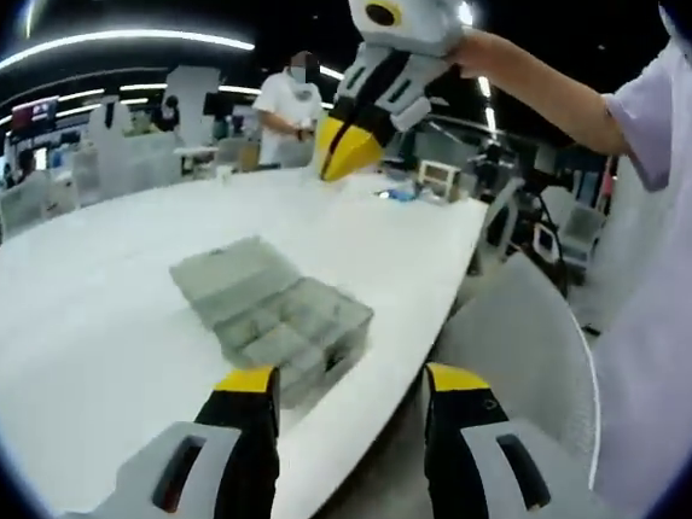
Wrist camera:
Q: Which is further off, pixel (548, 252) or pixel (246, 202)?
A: Pixel (548, 252) is further.
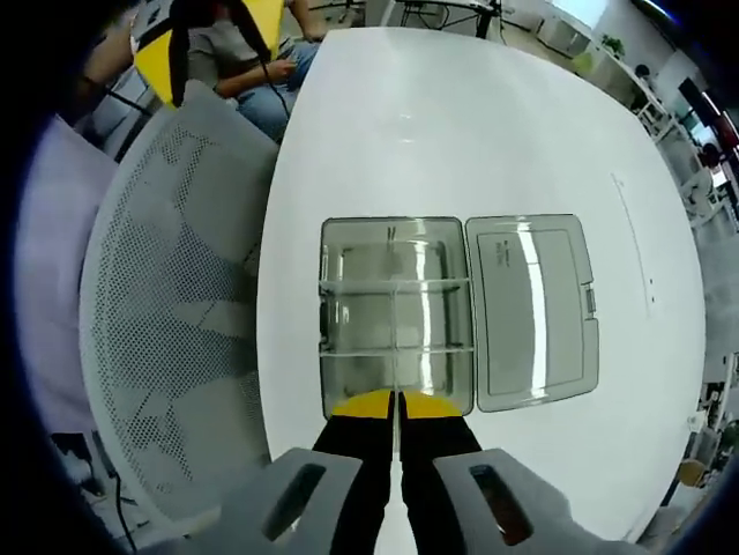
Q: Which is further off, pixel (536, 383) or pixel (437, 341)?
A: Pixel (437, 341) is further.
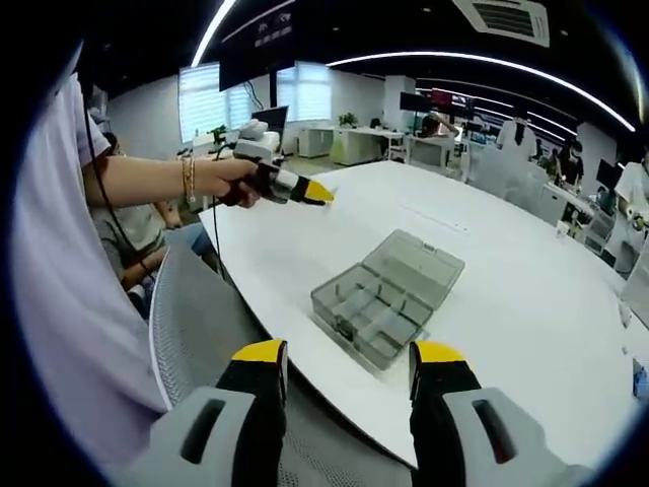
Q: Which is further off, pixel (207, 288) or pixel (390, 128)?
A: Pixel (390, 128) is further.
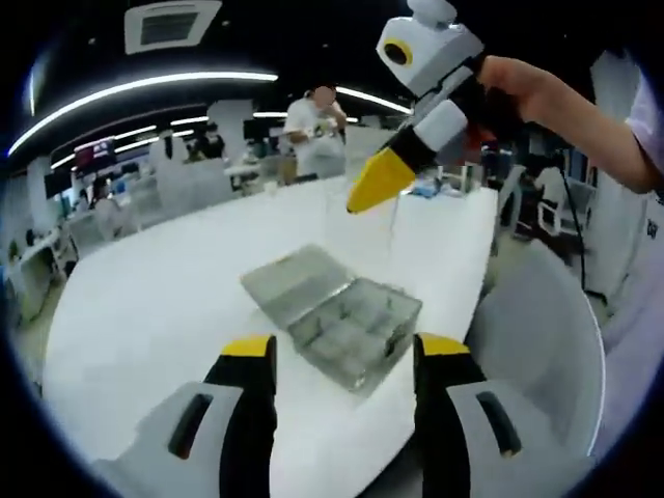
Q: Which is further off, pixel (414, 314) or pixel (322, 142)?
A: Pixel (322, 142) is further.
